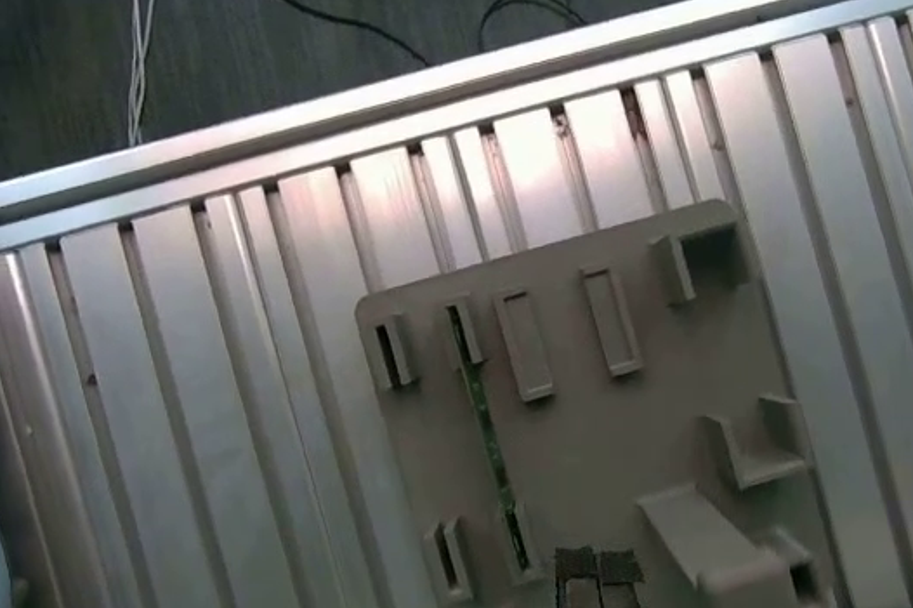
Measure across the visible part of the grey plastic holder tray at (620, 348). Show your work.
True size ≈ 19.9 cm
Edge pixels: (414, 507), (794, 401)
Size in pixels = √((794 - 414)² + (507 - 401)²) = 395 px
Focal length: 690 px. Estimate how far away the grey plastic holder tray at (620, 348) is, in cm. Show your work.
Depth = focal length · true size / size in pixels = 690 · 19.9 / 395 = 34.8 cm
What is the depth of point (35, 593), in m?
0.356
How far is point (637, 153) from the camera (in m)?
0.377
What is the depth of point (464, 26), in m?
1.226
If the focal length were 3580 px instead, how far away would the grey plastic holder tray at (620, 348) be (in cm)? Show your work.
Depth = focal length · true size / size in pixels = 3580 · 19.9 / 395 = 180.4 cm
